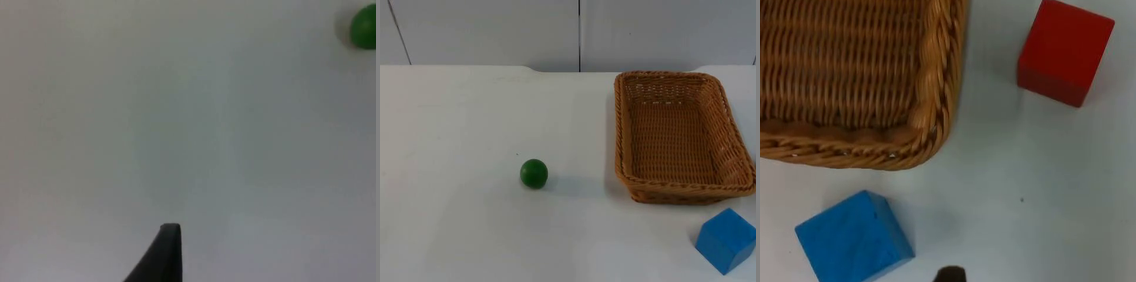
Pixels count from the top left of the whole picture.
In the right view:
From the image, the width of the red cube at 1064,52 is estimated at 0.05 meters.
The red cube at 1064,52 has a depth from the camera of 0.31 meters.
